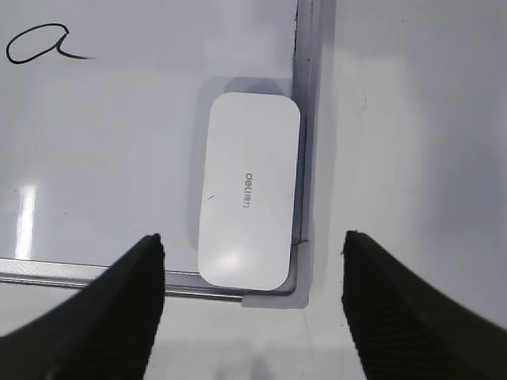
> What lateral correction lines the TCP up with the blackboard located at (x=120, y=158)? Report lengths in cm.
Around 9.8 centimeters to the left.
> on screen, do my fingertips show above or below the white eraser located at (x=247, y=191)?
In the image, the fingertips are below the white eraser located at (x=247, y=191).
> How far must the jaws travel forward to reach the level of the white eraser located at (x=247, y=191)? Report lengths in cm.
Around 13.2 centimeters forward.
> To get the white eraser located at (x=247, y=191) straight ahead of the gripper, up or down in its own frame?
It's down.
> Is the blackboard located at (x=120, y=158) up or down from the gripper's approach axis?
Go down.
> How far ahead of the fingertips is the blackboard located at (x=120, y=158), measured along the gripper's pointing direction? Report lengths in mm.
181 millimeters.
